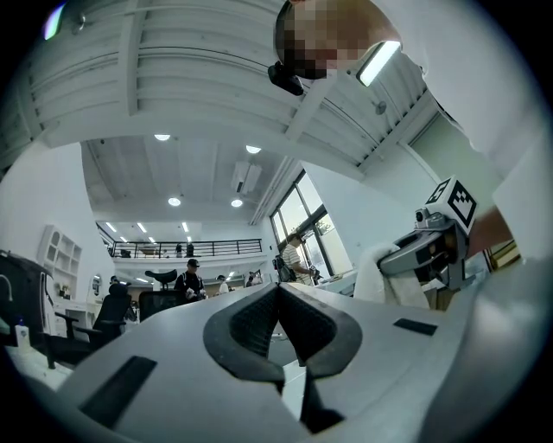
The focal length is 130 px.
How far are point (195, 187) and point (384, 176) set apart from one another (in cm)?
704.0

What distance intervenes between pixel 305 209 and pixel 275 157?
8.328 feet

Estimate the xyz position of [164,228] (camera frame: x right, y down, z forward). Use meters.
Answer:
(-6.645, 0.512, 6.280)

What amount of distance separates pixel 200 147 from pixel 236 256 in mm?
5171

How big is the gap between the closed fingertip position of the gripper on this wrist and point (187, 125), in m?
1.726

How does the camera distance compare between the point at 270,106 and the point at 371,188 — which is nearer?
the point at 270,106

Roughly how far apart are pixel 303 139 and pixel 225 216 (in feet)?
21.130

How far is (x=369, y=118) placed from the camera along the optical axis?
5.514 feet

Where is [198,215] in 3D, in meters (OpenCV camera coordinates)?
(-4.326, -0.235, 6.501)

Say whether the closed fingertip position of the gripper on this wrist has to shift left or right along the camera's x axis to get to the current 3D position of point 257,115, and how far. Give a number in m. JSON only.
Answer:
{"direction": "left", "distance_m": 0.267}

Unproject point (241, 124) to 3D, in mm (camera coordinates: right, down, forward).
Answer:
(-423, -1131, 1306)

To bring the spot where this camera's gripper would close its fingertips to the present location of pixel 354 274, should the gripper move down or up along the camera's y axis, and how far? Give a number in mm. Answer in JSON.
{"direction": "down", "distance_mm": 825}

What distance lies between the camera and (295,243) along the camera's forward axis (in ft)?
7.223

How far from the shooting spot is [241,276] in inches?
285.27

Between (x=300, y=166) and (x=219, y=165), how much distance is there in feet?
11.011

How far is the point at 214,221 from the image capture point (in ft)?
22.380

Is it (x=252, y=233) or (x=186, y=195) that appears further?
(x=252, y=233)

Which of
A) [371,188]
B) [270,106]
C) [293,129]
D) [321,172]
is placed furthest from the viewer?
[321,172]

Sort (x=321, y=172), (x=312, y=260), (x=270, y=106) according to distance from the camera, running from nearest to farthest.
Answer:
(x=270, y=106) → (x=321, y=172) → (x=312, y=260)

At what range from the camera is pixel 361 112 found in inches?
61.37

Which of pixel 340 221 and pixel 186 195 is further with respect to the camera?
pixel 186 195

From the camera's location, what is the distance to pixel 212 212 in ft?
22.725

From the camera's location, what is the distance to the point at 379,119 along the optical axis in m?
1.707

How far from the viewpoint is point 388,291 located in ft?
0.417

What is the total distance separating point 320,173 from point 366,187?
164.2 centimetres

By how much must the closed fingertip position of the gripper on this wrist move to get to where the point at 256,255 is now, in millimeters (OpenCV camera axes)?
(-1146, 1846, 6675)

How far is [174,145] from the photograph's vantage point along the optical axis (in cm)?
364.1
